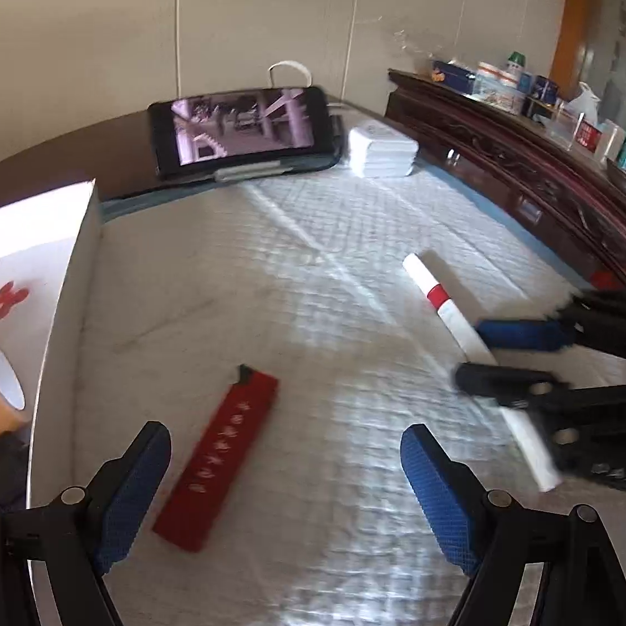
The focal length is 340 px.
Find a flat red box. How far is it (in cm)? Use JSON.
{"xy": [222, 452], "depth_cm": 12.1}
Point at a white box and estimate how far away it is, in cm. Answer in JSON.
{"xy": [66, 290], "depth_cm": 13.4}
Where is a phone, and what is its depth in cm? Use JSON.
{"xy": [242, 127], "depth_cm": 24.6}
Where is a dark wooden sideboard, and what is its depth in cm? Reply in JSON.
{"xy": [538, 163], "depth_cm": 45.0}
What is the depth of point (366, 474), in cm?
12.8
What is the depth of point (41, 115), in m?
0.38
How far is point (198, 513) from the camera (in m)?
0.10
